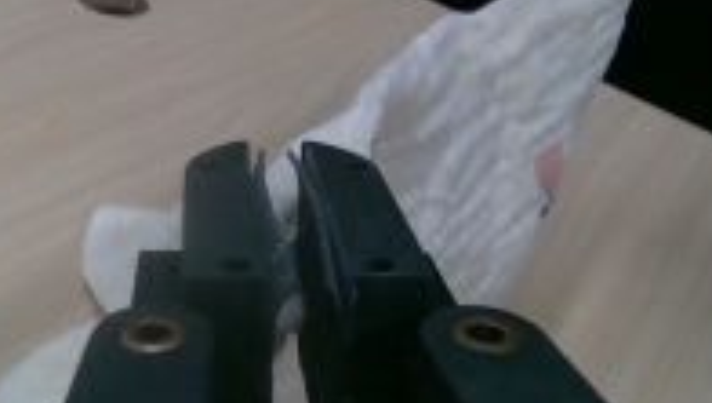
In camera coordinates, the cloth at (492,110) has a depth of 0.179 metres.
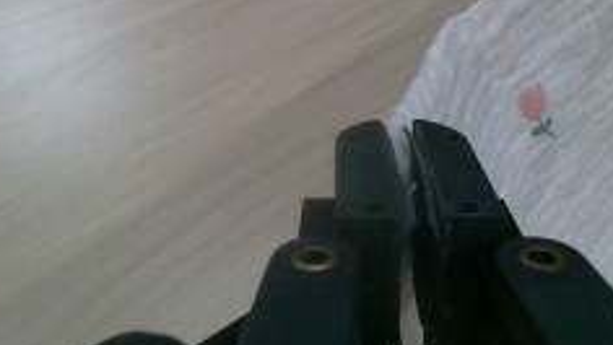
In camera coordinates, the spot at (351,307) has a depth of 0.065 metres.
